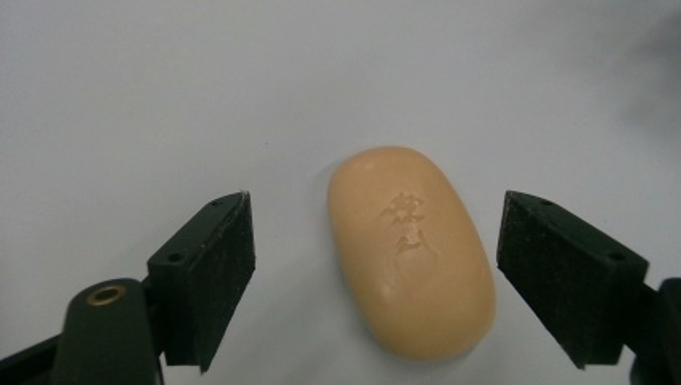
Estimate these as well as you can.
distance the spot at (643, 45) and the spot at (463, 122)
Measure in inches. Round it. 6 inches.
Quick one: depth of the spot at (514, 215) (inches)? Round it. 4 inches.
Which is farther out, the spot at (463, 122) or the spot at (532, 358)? The spot at (463, 122).
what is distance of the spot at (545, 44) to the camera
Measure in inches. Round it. 9 inches.
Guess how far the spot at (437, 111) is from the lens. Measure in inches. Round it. 8 inches.
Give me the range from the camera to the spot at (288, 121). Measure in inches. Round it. 8 inches.
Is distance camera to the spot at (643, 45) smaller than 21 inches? Yes.
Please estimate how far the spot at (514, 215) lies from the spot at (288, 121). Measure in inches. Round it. 5 inches.
